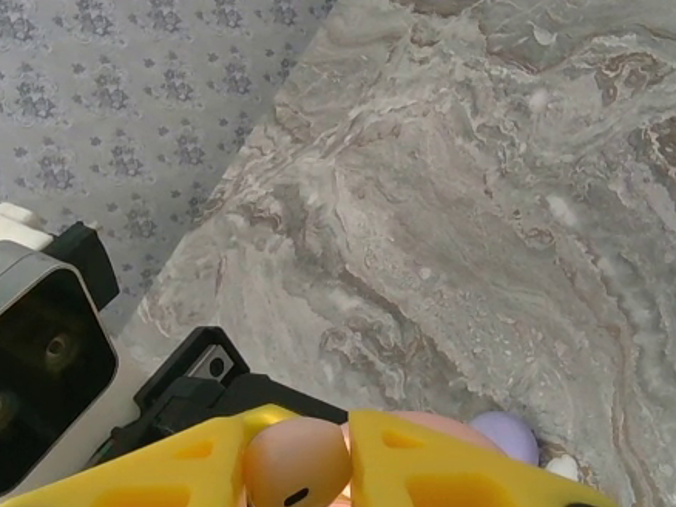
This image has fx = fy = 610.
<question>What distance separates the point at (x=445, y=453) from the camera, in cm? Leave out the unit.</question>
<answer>7.9</answer>
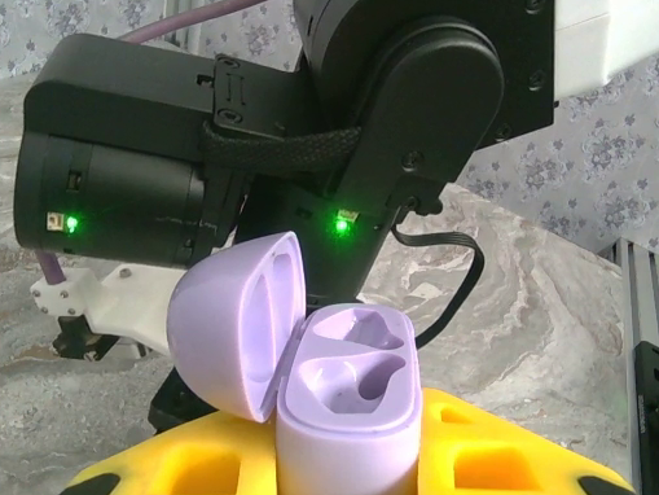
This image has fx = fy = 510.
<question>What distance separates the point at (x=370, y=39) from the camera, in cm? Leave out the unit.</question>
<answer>12.2</answer>
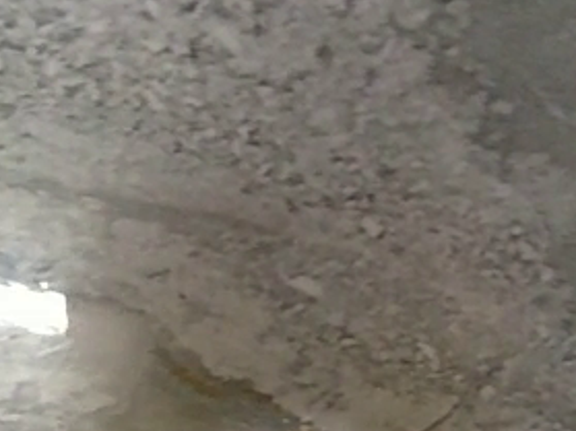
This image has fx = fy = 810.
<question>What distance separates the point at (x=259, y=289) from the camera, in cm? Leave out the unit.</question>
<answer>8.4</answer>
